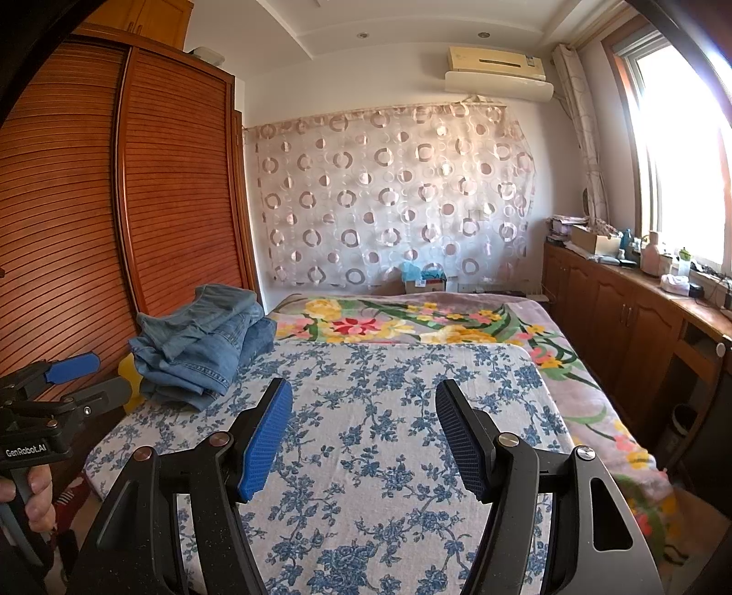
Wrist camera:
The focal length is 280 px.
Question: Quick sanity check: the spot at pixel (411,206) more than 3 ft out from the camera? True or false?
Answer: true

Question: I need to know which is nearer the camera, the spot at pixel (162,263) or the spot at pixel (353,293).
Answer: the spot at pixel (162,263)

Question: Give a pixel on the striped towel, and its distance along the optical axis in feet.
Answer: no striped towel visible

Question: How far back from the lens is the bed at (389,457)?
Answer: about 1.0 ft

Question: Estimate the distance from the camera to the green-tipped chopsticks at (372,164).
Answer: not visible

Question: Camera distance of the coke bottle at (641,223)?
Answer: no coke bottle in this image

